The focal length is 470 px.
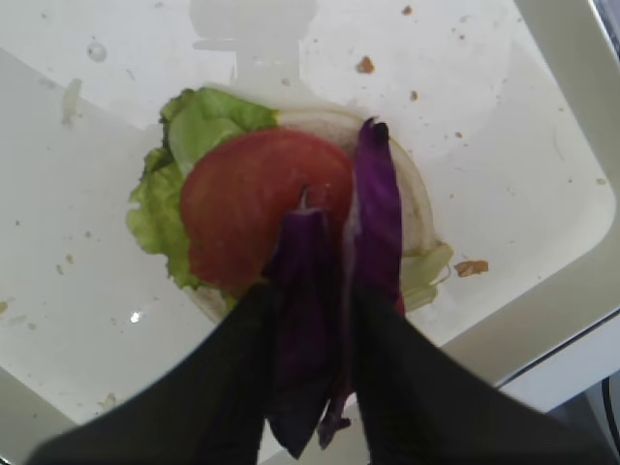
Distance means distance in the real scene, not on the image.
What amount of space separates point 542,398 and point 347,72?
0.586 feet

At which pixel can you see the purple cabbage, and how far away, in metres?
(335,281), 0.131 metres

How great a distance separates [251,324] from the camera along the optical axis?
0.310 ft

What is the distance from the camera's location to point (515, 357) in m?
0.186

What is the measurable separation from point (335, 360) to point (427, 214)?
0.066 metres

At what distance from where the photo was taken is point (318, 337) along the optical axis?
0.428 ft

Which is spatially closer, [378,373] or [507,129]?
[378,373]

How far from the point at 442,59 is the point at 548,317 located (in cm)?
10.9

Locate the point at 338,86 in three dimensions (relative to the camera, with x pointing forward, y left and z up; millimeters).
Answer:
(160, -9, 42)

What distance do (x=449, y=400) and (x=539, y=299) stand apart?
0.480 ft

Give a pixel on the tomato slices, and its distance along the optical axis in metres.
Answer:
(257, 207), 0.135 metres

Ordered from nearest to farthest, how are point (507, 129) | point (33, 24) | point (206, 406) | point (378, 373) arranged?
point (206, 406) < point (378, 373) < point (33, 24) < point (507, 129)

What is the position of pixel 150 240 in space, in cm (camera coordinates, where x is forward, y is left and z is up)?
(14.0, 4.7, -0.9)

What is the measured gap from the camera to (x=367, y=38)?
0.510ft

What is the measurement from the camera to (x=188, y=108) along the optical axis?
5.88 inches

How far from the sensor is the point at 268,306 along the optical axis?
106 millimetres

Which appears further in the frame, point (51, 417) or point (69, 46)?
point (51, 417)

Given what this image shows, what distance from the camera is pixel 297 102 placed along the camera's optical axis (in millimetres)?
161

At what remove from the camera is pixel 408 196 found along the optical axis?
167 millimetres
